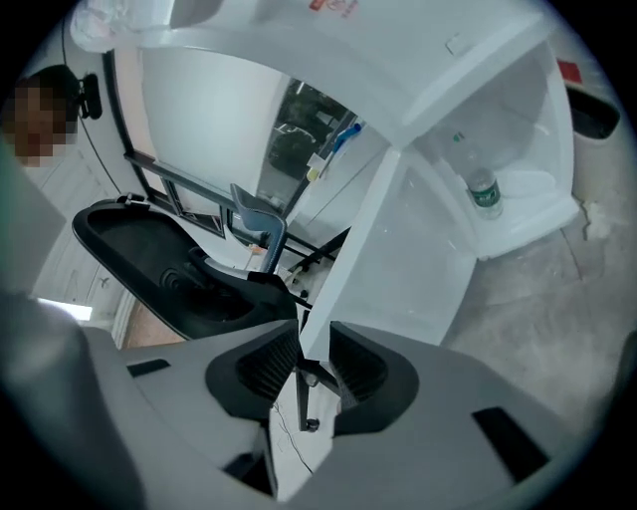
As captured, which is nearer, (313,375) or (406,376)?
(406,376)

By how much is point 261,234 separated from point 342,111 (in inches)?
78.27

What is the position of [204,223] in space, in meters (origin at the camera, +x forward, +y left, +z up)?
(1.989, 1.722, 0.409)

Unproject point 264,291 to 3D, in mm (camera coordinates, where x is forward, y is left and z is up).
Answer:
(420, 153, -121)

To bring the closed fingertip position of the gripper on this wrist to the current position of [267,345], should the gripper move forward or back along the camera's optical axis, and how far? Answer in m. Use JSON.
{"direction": "back", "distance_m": 0.035}

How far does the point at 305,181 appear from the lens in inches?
39.74

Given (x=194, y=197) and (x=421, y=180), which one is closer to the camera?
(x=421, y=180)

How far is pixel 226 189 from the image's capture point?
53.09 inches

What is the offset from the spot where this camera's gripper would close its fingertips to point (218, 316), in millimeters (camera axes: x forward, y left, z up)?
(253, 268, -133)

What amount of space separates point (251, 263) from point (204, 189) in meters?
0.99

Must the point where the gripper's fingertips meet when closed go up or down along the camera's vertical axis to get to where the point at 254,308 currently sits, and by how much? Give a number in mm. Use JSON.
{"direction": "down", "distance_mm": 106}

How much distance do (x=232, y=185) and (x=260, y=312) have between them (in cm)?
74.3

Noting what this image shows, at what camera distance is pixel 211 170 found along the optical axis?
3.772ft

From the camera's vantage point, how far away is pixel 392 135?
0.458 feet

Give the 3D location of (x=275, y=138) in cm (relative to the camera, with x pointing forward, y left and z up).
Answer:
(89.5, 28.8, 78.0)

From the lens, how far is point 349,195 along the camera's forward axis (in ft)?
2.17

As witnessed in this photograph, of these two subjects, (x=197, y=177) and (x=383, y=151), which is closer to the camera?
(x=383, y=151)

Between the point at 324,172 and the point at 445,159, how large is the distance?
0.50 metres

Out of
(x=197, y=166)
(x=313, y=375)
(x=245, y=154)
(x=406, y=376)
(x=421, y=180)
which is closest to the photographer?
(x=406, y=376)

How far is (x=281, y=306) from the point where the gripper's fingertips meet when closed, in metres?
0.34

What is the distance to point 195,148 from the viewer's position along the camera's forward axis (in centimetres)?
94.0

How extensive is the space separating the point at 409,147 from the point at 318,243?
3.095 feet

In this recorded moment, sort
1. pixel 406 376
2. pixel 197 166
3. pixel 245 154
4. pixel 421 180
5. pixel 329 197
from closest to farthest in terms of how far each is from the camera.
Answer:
pixel 406 376 < pixel 421 180 < pixel 329 197 < pixel 245 154 < pixel 197 166

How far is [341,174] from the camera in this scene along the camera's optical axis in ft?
1.90

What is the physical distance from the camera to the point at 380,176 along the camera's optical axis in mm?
181

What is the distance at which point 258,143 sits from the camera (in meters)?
0.88

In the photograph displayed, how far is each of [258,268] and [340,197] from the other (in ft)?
2.81
